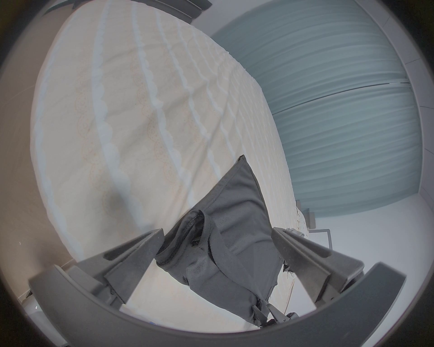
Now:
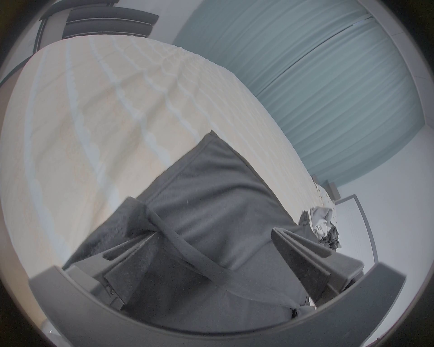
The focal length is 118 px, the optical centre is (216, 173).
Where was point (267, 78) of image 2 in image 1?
[288, 102]
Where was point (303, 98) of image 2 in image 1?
[313, 131]
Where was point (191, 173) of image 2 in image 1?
[229, 187]
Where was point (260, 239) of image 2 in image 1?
[253, 238]
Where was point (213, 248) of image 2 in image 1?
[231, 237]
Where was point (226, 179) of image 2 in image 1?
[244, 194]
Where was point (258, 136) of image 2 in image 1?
[267, 160]
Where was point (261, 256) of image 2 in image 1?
[251, 250]
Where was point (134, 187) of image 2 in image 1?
[201, 192]
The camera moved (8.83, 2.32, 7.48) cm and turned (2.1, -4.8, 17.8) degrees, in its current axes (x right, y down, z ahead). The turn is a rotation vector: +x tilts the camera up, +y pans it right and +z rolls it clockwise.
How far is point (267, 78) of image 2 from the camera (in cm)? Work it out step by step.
Match in image 1: (288, 102)
Lens distortion: too large to triangulate
Depth by eye ≈ 108.2 cm
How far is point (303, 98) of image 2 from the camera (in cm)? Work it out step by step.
Match in image 1: (313, 131)
Lens distortion: too large to triangulate
Depth by eye ≈ 101.8 cm
